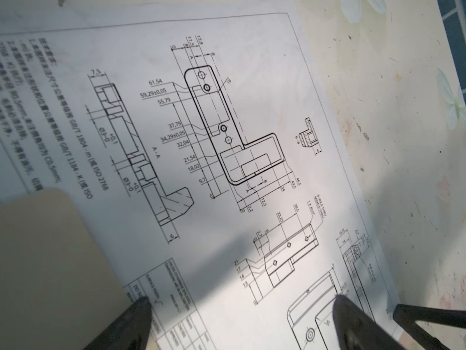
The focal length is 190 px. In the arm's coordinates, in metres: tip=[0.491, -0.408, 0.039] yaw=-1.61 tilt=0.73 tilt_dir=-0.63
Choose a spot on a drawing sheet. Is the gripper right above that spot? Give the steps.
Drawing sheet: at (240, 136)
Where the gripper would land: (222, 288)
Offset right in the image ≈ 0.011 m
Offset up in the image ≈ 0.086 m
Image right, in the arm's axes = (cos(yaw), sin(yaw)) = (cos(-1.61), sin(-1.61)) = (-0.039, -0.999)
Image up, in the arm's axes = (-sin(yaw), cos(yaw)) = (0.999, -0.039)
Move = offset right × image right + offset up × image up = 0.011 × (-0.039, -0.999) + 0.086 × (0.999, -0.039) = (0.085, -0.014) m
New position = tip + move = (0.491, -0.408) + (0.085, -0.014) = (0.576, -0.422) m
Length of the move = √(0.085² + (-0.014)²) = 0.086 m
Lined up (within 0.02 m)? 0.086 ≥ 0.02, so no
